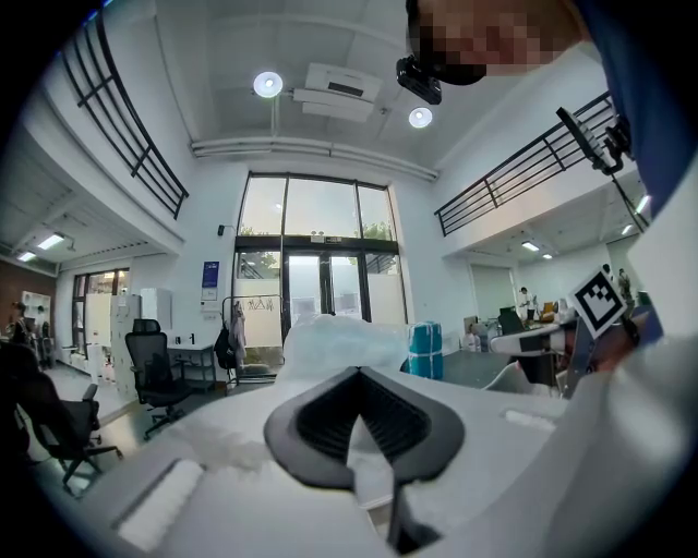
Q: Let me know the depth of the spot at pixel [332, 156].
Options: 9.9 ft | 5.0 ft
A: 9.9 ft
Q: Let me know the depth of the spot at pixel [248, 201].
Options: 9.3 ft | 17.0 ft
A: 9.3 ft
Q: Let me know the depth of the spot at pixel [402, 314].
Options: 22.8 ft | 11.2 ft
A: 11.2 ft
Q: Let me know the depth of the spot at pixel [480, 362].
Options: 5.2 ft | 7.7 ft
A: 7.7 ft
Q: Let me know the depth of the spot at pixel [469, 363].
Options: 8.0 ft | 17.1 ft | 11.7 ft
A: 8.0 ft
